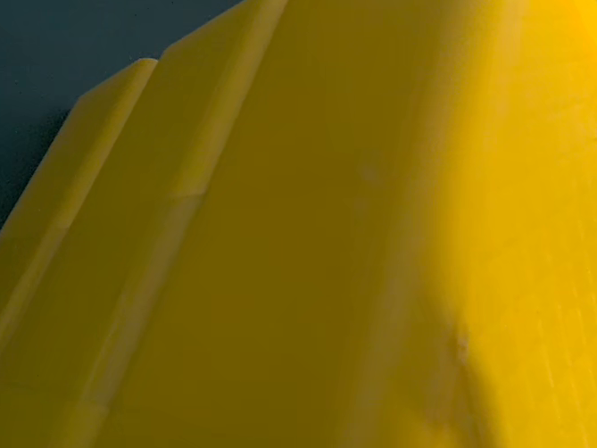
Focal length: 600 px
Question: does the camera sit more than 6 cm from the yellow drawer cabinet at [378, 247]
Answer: yes

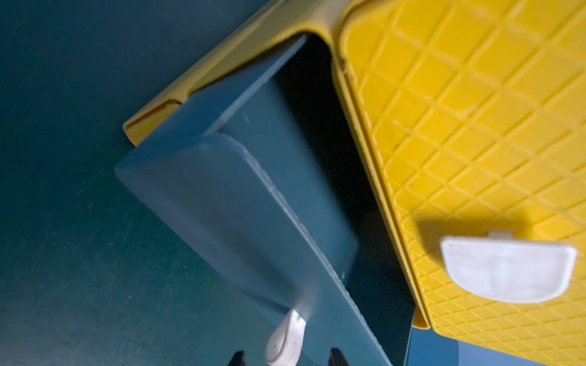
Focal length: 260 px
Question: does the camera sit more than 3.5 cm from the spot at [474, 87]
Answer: yes

